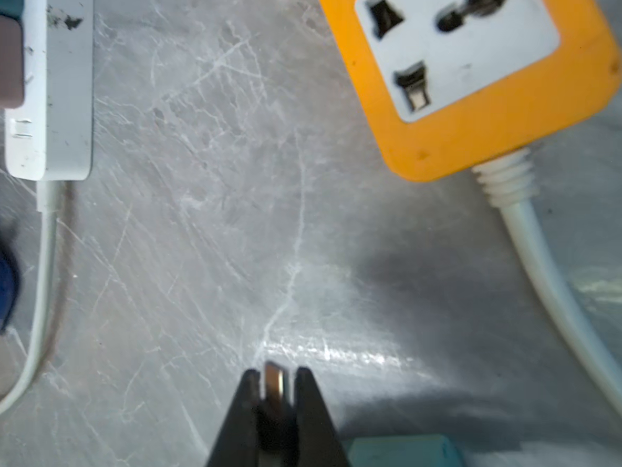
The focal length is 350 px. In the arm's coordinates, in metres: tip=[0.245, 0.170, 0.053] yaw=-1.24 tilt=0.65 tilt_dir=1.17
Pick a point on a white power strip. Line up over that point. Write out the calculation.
White power strip: at (48, 128)
Where the gripper would land: (335, 326)
Offset right in the image ≈ -0.142 m
Offset up in the image ≈ 0.072 m
Image right, in the arm's axes = (cos(yaw), sin(yaw)) = (cos(-1.24), sin(-1.24)) = (0.325, -0.946)
Image up, in the arm's axes = (-sin(yaw), cos(yaw)) = (0.946, 0.325)
Move = offset right × image right + offset up × image up = -0.142 × (0.325, -0.946) + 0.072 × (0.946, 0.325) = (0.022, 0.158) m
Goal = tip + move = (0.245, 0.170) + (0.022, 0.158) = (0.267, 0.328) m
Distance to move = √(0.022² + 0.158²) = 0.160 m
Lined up to begin with (within 0.02 m)? 0.160 ≥ 0.02, so no
